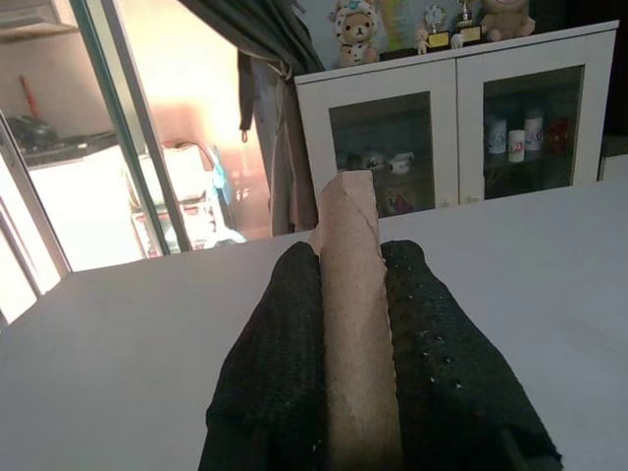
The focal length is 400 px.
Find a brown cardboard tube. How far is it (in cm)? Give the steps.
Location: (351, 323)
Opposite edges: (324, 324), (388, 320)
Span in the image = sqrt((388 - 324)^2 + (324 - 320)^2) = 64 px
True span: about 1.2 cm
Depth = focal length * true span / span in the image = 400 * 1.2 / 64 = 7.5 cm
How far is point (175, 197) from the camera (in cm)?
126.7
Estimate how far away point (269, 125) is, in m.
1.159
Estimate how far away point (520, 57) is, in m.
0.839
